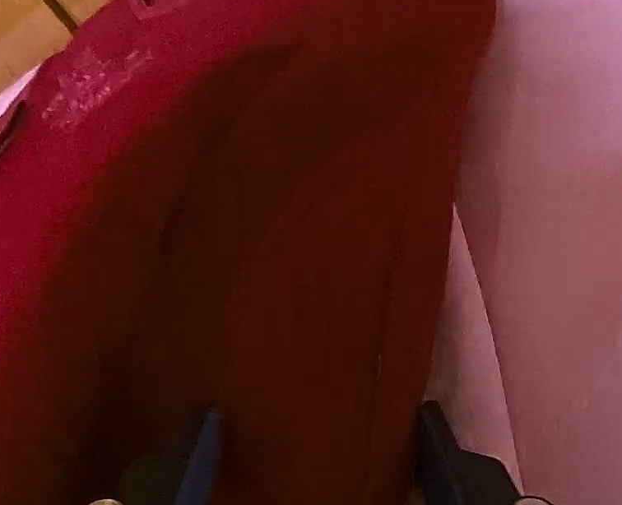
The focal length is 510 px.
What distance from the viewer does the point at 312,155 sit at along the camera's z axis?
0.530ft

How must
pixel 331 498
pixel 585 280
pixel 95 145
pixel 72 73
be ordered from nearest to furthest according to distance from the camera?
1. pixel 331 498
2. pixel 585 280
3. pixel 95 145
4. pixel 72 73

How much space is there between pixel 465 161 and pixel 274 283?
82mm

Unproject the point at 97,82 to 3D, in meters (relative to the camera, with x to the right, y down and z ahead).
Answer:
(-0.163, -0.132, 0.352)

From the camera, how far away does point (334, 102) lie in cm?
17.2

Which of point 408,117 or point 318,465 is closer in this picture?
point 318,465

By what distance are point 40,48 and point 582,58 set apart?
0.667m

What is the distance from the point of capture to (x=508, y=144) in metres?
0.168

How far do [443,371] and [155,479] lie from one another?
0.079 metres

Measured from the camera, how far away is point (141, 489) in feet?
0.269

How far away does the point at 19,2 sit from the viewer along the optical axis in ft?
1.735

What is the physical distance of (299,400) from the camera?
0.121 meters

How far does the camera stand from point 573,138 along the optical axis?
158 mm

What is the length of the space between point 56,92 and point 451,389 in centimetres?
40.7

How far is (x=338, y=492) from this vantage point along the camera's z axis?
10.7cm

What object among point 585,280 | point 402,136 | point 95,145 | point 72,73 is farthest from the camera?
point 72,73

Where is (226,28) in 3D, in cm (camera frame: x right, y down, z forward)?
(-5.3, -14.1, 29.6)

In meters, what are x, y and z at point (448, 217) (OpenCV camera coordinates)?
(0.040, -0.010, 0.143)

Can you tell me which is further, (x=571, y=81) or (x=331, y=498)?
(x=571, y=81)

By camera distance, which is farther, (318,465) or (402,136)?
(402,136)

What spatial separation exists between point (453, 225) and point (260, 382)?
71 millimetres

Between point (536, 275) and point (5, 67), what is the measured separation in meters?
0.743

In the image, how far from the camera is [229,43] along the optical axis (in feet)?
0.912
